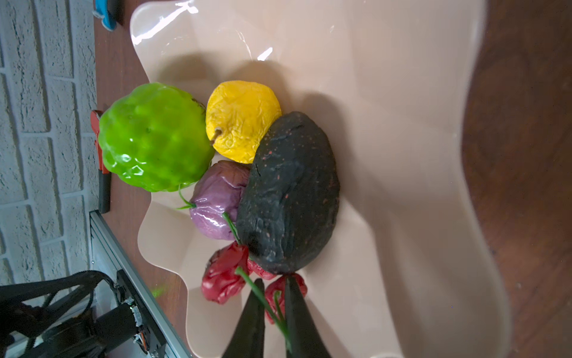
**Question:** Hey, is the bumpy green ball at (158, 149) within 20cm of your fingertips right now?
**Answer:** yes

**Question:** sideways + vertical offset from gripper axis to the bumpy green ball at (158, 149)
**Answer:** 7.2cm to the left, then 4.4cm up

